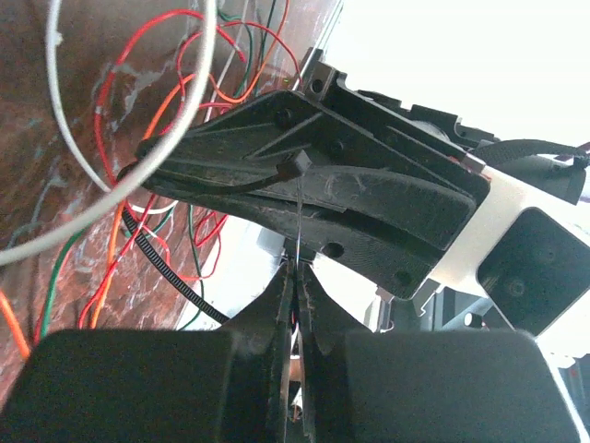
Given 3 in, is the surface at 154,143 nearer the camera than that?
No
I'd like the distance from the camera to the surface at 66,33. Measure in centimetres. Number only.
9.8
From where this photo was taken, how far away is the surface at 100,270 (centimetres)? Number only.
14.6
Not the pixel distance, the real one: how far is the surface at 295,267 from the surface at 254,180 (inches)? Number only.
1.4
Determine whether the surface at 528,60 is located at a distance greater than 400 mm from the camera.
Yes
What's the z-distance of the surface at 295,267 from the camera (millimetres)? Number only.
136
